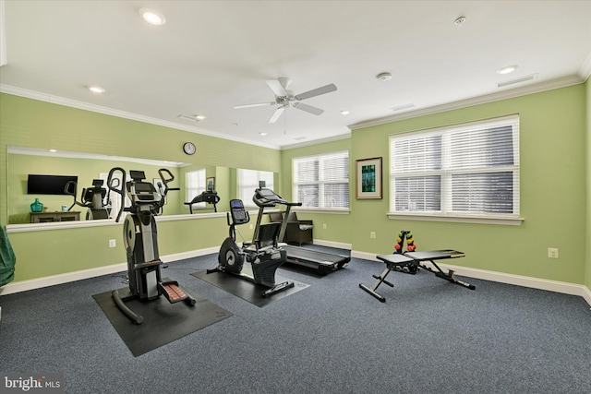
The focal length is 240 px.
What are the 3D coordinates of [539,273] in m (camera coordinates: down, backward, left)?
(1.02, -3.22, -3.24)

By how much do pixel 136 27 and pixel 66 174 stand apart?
9.07 feet

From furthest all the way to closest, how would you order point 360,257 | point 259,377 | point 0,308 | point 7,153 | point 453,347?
1. point 360,257
2. point 7,153
3. point 0,308
4. point 453,347
5. point 259,377

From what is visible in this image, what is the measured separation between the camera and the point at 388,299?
2957 mm

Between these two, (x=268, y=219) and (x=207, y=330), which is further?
(x=268, y=219)

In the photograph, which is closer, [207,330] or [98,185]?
[207,330]

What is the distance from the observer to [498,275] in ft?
11.4

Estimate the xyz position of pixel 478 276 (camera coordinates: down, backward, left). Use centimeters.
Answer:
(118, -362, -273)

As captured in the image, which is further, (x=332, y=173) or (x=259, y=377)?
(x=332, y=173)

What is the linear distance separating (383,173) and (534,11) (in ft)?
9.56

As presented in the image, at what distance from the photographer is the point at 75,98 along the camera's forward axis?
137 inches

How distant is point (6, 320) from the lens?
244 centimetres

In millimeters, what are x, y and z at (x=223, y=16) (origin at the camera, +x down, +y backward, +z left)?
(-1447, -1940, 580)

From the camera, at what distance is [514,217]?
3.37 m

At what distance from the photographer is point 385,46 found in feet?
7.73

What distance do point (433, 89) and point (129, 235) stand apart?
14.6 ft

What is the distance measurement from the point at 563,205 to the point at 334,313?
3.24m

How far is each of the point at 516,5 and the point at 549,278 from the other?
10.7 feet

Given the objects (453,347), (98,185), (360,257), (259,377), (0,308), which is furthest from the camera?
(360,257)

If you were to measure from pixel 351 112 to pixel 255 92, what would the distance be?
1.76m

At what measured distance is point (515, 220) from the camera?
335 centimetres

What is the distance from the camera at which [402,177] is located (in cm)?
451

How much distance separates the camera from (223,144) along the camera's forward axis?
5551mm
